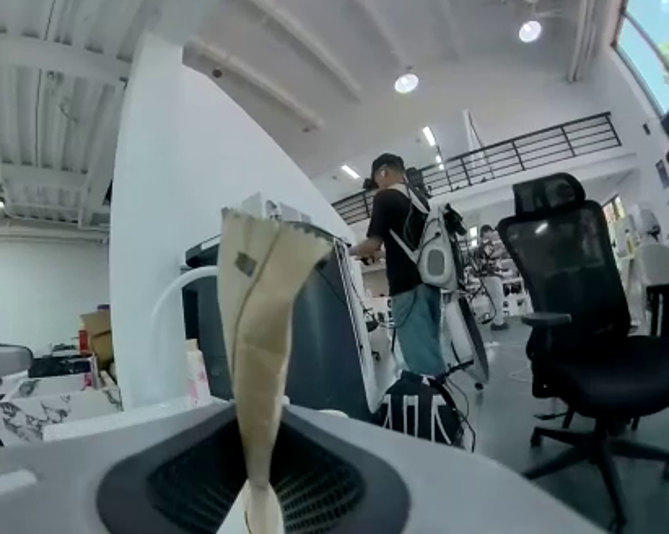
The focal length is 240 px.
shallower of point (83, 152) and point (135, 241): point (135, 241)
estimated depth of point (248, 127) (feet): 8.8
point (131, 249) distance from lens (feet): 2.2
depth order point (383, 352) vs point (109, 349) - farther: point (383, 352)
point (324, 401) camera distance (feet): 2.2
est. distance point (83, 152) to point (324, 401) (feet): 10.0
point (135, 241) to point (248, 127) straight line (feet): 8.4
